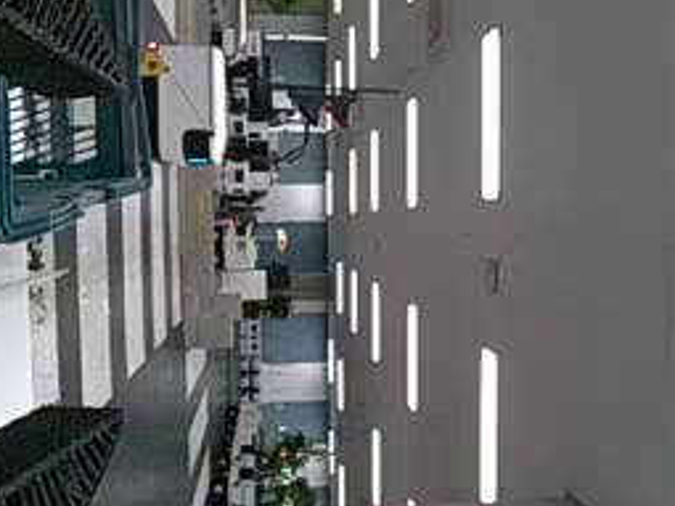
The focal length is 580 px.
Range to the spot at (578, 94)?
Its depth is about 3147 millimetres.

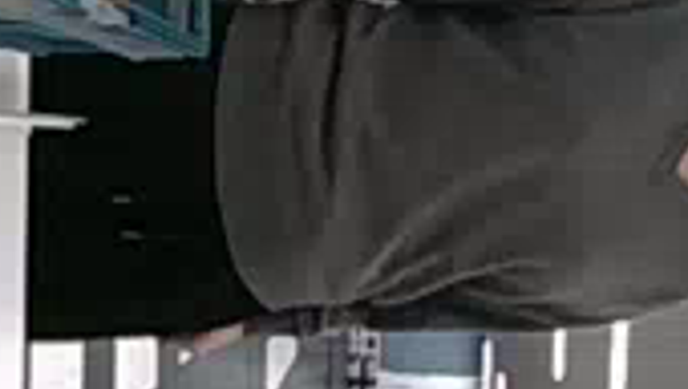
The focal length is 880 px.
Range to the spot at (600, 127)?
Its depth is about 846 millimetres.

